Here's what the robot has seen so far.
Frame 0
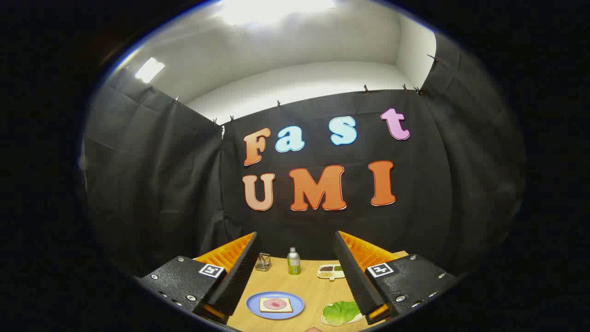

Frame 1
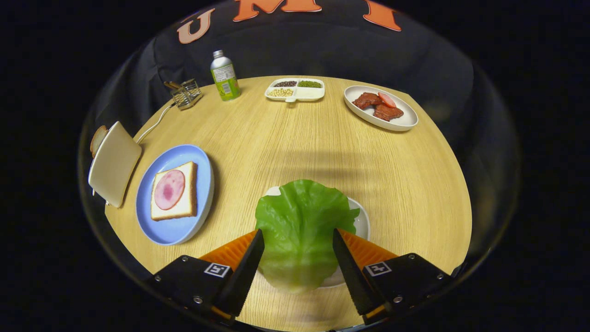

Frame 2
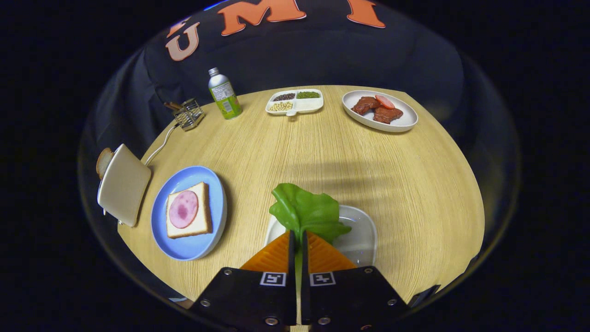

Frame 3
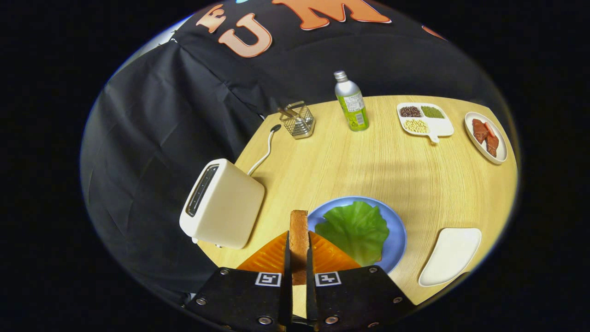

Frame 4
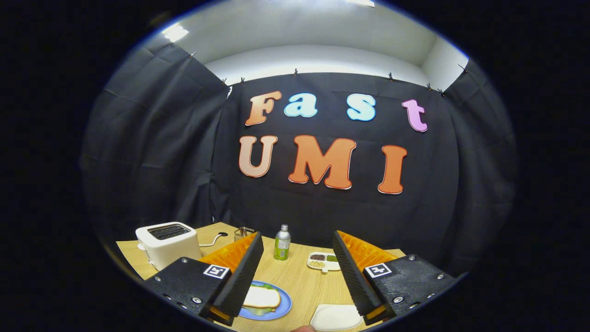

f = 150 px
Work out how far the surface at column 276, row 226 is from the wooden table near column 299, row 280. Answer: About 515 millimeters
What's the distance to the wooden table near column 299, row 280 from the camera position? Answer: About 400 millimeters
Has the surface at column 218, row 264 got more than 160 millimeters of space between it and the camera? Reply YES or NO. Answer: NO
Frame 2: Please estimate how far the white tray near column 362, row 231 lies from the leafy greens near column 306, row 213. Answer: About 85 millimeters
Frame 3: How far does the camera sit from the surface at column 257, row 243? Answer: About 325 millimeters
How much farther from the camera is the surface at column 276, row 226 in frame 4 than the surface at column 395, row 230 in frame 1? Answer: 718 millimeters
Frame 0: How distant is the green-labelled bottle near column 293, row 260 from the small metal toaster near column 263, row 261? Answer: About 191 millimeters
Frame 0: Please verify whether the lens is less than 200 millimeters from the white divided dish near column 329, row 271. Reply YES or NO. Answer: NO
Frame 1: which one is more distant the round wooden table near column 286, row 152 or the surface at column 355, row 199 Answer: The round wooden table near column 286, row 152
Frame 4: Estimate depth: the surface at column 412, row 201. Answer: About 700 millimeters
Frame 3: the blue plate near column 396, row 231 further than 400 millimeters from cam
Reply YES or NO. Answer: NO
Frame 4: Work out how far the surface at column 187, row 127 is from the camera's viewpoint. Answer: About 827 millimeters
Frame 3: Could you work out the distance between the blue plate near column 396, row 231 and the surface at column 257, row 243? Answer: About 309 millimeters
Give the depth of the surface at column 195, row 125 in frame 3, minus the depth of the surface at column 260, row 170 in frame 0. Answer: -450 millimeters
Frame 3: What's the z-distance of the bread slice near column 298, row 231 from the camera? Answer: About 124 millimeters
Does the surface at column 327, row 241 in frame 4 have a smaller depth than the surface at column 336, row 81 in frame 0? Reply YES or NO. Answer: YES
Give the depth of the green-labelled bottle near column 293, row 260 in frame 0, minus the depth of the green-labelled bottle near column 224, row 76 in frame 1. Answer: 318 millimeters
